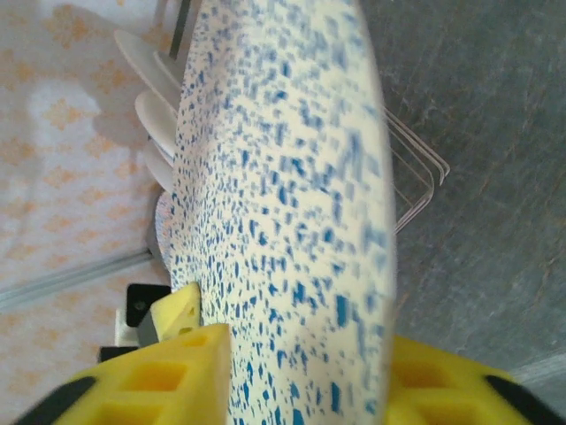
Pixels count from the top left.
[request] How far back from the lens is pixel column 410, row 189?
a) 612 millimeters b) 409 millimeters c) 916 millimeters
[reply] b
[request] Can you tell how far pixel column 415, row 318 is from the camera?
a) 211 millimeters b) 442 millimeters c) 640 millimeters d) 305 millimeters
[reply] b
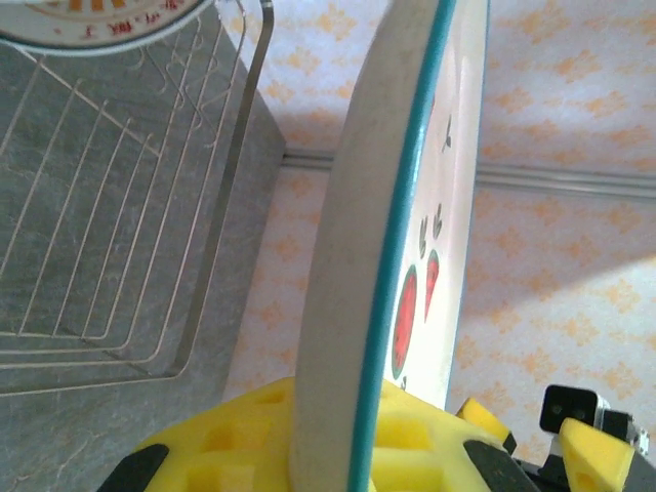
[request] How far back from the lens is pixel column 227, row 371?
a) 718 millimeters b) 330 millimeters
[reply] a
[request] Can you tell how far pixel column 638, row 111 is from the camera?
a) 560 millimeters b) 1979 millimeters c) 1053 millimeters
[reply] a
